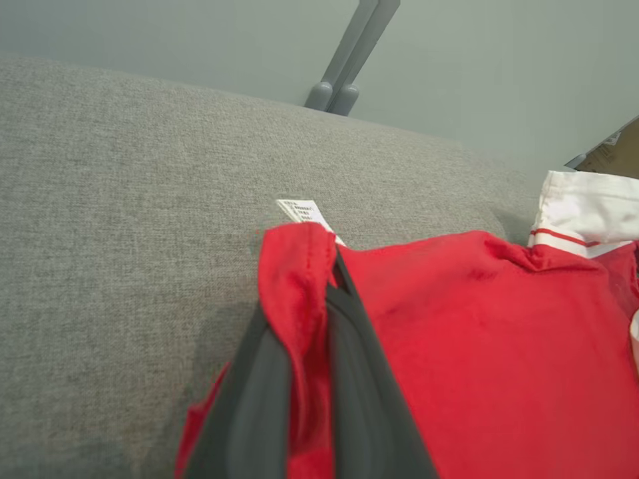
[INFO] the surface at (22, 46) depth value (cm): 32.3
[INFO] the surface at (307, 27) depth value (cm): 43.1
[INFO] the surface at (39, 26) depth value (cm): 31.3
